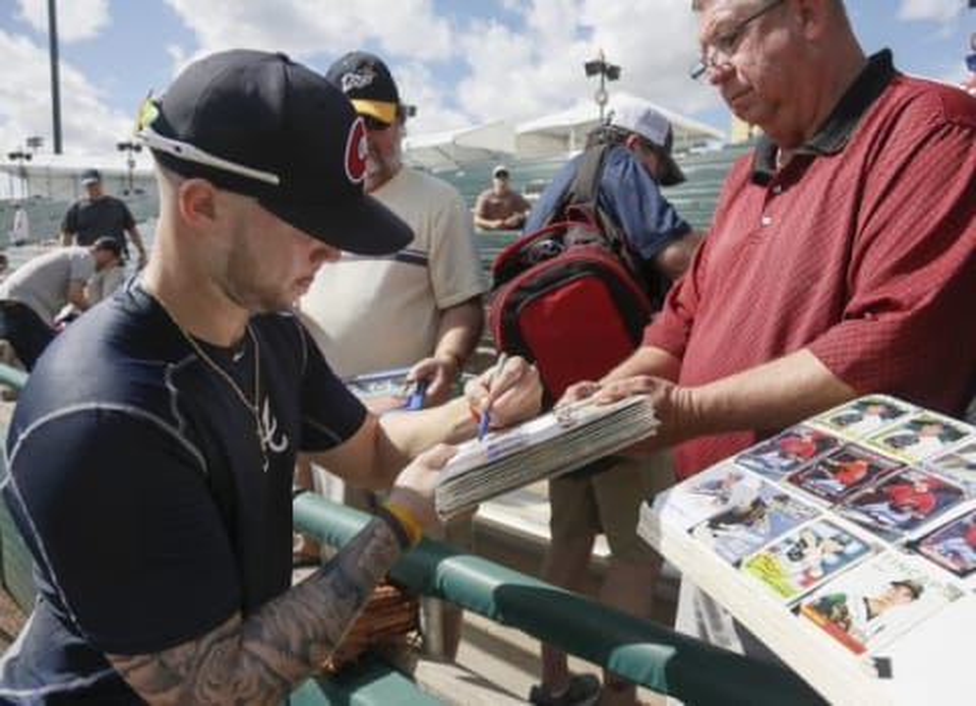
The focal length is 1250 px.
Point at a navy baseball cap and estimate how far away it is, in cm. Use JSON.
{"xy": [273, 145], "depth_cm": 136.3}
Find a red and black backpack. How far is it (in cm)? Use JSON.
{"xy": [572, 289], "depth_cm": 207.2}
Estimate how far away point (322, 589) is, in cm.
143.2
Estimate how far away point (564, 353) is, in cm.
210.8
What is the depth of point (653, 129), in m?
2.277
